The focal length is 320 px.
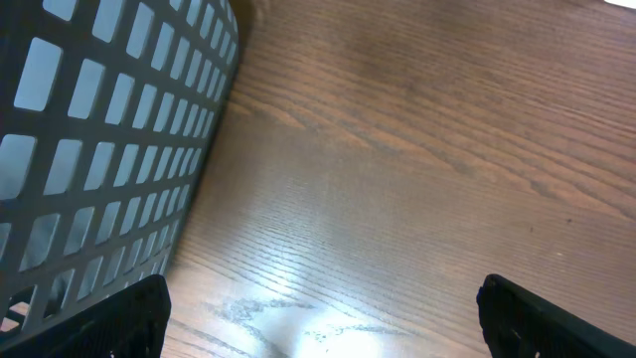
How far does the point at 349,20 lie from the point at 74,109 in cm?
28.1

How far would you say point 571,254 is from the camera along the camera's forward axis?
33.2 centimetres

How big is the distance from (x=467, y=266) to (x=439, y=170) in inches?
4.16

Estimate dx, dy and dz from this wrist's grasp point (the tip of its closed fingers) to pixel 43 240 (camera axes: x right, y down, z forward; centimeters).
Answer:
(-12.7, -0.6, 5.3)

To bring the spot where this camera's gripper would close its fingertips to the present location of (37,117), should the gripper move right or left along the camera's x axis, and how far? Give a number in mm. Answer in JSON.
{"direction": "left", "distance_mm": 110}

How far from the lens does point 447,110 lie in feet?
1.105

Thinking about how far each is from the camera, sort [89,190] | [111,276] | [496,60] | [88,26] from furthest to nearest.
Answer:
[496,60] > [111,276] > [89,190] > [88,26]

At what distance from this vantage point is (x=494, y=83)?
33.2 centimetres

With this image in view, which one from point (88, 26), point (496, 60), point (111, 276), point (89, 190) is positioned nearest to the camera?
point (88, 26)

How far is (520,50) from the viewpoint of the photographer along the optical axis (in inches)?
12.95

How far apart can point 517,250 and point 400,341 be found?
157mm

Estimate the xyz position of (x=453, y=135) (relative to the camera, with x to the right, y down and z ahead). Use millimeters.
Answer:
(140, -46, 337)

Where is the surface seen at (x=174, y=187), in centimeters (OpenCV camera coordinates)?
(-12.5, 0.6, 27.7)

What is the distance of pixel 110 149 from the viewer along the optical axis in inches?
6.85

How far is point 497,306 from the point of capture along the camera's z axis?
8.1 centimetres

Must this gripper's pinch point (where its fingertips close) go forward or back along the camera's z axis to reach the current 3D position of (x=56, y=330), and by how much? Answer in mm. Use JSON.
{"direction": "back", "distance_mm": 30}

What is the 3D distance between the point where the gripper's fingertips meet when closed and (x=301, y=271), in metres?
0.270

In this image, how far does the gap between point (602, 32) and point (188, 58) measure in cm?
39.4

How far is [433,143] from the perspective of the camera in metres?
0.339

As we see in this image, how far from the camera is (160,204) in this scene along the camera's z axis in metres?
0.261

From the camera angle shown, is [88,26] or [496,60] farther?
[496,60]

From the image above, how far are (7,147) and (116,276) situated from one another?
0.455ft

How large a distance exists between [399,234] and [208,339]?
24.9 cm

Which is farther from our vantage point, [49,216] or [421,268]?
[421,268]

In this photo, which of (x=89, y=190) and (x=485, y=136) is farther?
(x=485, y=136)

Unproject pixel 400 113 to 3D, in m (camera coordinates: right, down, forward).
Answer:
(0.085, -0.070, 0.341)

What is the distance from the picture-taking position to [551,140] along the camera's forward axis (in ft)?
1.081
